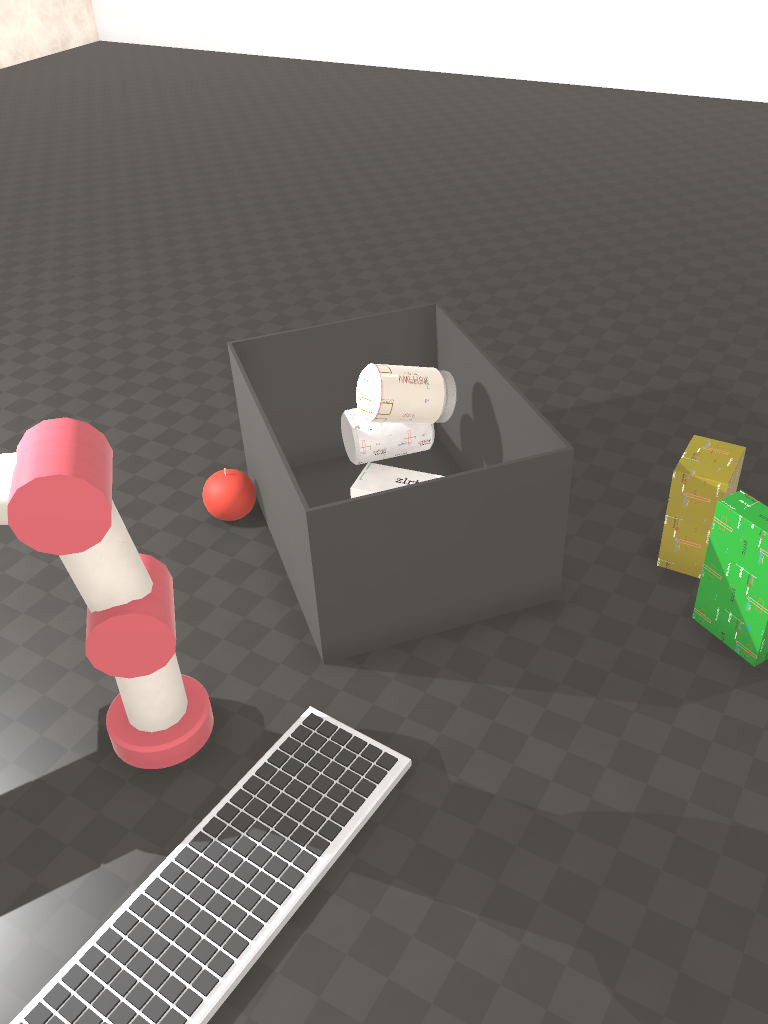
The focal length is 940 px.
[request] What's the as-the-crow-flies distance from the can at [382, 438] to the spot at pixel [273, 639]? (in centimetres) Answer in JSON.
[reply] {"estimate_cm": 29.9}
[request] How far away does the keyboard at [227, 884] sit from the point where this was shot? (in centimetres) Answer in JSON.
[reply] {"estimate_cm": 84.8}
[request] Find the distance between the jar at [405, 394] and the camera. (in centimetres) Answer in JSON.
[reply] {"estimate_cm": 115.7}
[request] Which object, the spot at pixel [101, 1022] or the can at [382, 438], has more distance to the camera? Answer in JSON.
[reply] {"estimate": "can at [382, 438]"}
[request] What is the depth value of the box at [697, 501]? (in centimetres) Answer in JSON.
[reply] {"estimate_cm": 110.8}
[request] What distance is the spot at pixel [211, 971] from the camera at? (in centimetres) Answer in JSON.
[reply] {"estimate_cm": 78.8}
[request] From this vantage point, how far off is the spot at pixel [509, 202]? (in centimetres) Answer in JSON.
[reply] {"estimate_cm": 224.8}
[request] Tell me the distance from the viewpoint to the spot at pixel [379, 774]. (in centimetres) Answer in JSON.
[reply] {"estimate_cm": 93.6}
